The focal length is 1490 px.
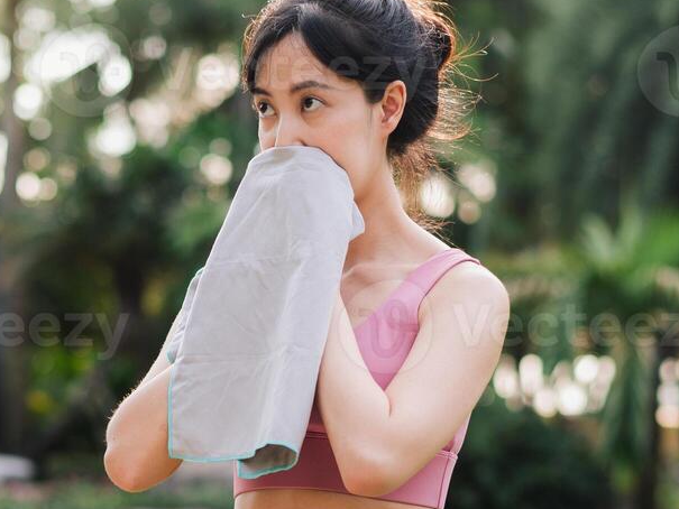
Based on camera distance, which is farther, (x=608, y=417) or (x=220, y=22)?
(x=220, y=22)

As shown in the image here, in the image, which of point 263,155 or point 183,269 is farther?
point 183,269

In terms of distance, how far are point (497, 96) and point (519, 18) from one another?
4.90ft

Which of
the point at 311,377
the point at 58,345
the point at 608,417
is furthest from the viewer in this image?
the point at 58,345

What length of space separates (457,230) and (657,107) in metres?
3.23

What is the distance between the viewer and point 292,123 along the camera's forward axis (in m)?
2.11

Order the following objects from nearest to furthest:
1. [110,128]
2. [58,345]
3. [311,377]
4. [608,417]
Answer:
[311,377] < [608,417] < [110,128] < [58,345]

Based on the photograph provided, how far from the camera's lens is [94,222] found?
23.7m

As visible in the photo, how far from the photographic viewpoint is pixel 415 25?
227 centimetres

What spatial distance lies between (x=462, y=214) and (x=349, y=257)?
66.7 feet

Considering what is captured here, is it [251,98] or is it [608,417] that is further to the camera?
[608,417]

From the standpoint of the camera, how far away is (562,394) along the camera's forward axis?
1766 cm

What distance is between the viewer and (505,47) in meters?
24.3

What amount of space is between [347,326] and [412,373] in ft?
0.35

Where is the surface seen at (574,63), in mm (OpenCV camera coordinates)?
(3306, -2706, 22015)

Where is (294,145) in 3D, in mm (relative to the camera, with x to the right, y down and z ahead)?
(-62, -149, 2062)

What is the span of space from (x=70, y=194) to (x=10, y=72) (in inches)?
178

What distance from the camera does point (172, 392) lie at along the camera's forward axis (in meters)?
1.97

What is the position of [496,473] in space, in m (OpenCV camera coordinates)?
(2.16, 3.03, 20.76)

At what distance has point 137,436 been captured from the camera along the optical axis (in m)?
2.05

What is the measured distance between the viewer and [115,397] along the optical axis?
85.8 ft

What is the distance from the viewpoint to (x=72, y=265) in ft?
83.5

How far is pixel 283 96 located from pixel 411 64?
0.22 meters
